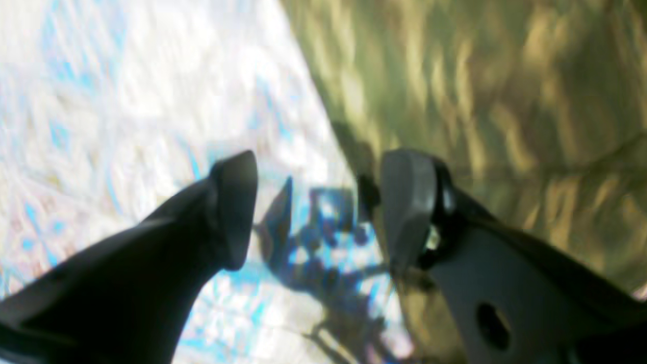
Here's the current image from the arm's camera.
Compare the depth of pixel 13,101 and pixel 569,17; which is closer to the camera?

pixel 569,17

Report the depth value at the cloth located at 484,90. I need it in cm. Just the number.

22.0

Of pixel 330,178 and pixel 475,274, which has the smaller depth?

pixel 475,274

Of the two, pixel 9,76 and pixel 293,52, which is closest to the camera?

pixel 293,52

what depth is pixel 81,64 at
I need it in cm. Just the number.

25.1

